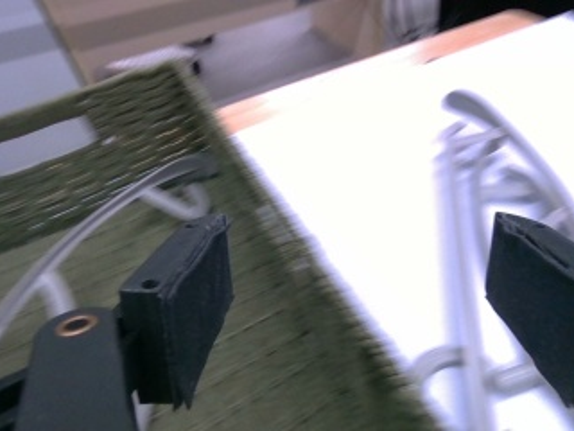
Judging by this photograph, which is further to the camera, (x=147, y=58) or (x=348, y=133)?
(x=147, y=58)

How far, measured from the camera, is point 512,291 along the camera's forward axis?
86 mm

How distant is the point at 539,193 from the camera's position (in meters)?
0.32

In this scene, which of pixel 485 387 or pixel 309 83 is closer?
pixel 485 387

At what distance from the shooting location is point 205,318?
3.33 inches

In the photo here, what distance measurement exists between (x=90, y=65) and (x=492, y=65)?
1.21m

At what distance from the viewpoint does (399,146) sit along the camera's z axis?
1.329 ft

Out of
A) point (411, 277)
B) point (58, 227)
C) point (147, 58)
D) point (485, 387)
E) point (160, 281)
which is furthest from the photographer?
point (147, 58)

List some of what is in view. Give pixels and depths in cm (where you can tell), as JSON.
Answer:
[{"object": "basket wall", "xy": [74, 180], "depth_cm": 34.9}, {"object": "table hangers", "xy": [495, 162]}]

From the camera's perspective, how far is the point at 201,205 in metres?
0.35

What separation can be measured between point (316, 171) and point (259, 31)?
6.381 feet

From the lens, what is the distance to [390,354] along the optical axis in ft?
0.45

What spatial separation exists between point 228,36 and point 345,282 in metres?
2.06

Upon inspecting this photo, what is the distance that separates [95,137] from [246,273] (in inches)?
6.76

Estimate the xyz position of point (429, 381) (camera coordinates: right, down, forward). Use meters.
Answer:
(0.091, 0.106, 0.240)

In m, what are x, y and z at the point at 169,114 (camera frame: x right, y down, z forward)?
(-0.102, -0.089, 0.351)

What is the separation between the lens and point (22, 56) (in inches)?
46.10

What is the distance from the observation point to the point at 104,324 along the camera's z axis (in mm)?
67
